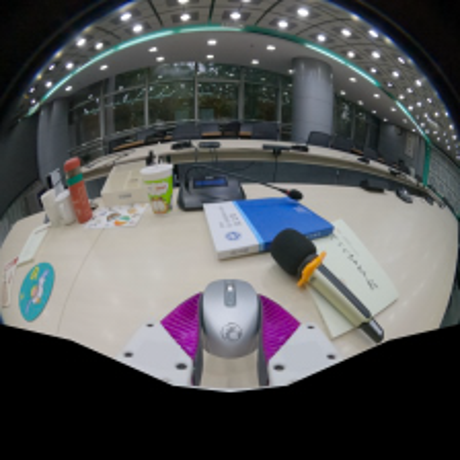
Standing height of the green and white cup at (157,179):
135 millimeters
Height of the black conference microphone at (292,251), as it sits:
74 millimeters
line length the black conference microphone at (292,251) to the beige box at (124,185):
589 millimeters
